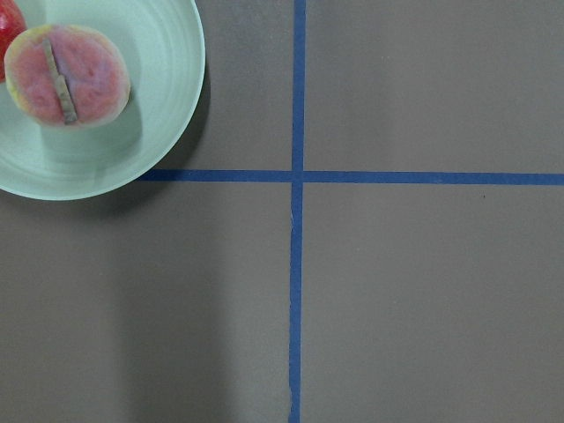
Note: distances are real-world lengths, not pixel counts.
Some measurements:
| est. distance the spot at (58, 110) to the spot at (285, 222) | 8 in. |
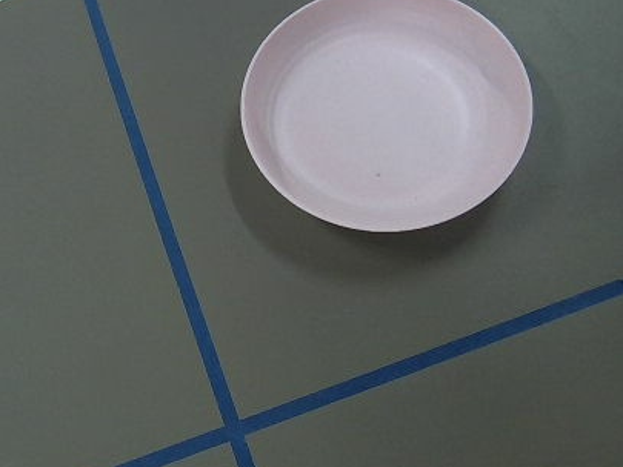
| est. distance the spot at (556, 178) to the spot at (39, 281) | 15 in. |
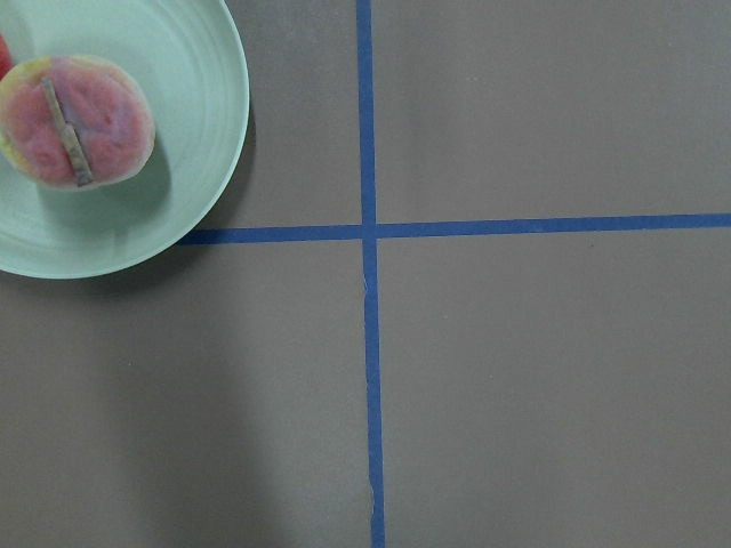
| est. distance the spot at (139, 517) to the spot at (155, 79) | 12 in. |
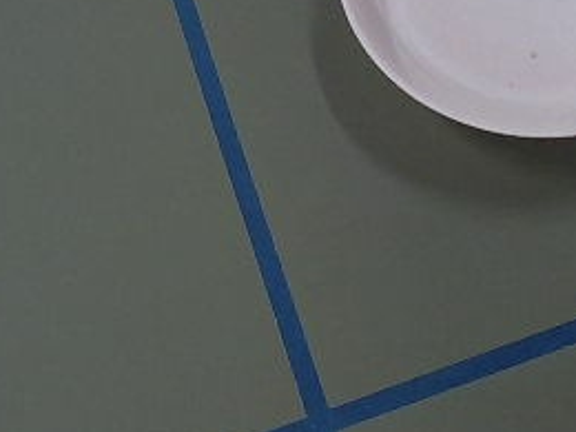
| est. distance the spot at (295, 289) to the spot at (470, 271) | 3 in. |
